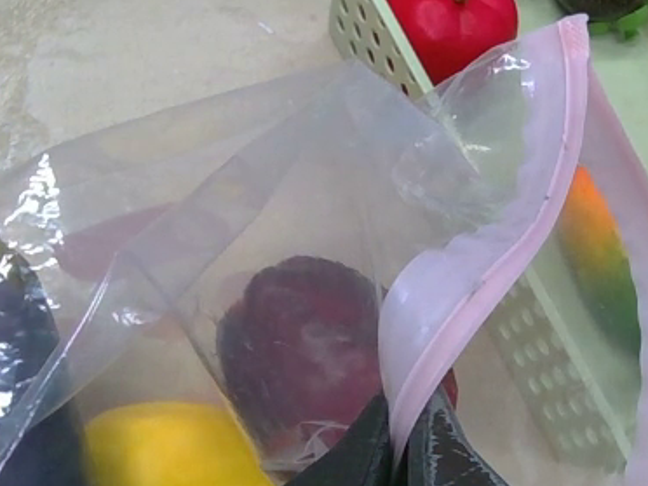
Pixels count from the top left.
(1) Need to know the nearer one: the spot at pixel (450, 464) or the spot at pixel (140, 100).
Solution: the spot at pixel (450, 464)
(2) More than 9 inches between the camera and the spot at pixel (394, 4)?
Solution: yes
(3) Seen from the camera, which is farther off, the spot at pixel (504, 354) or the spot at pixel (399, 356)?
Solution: the spot at pixel (504, 354)
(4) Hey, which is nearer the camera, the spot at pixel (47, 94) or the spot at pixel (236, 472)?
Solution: the spot at pixel (236, 472)
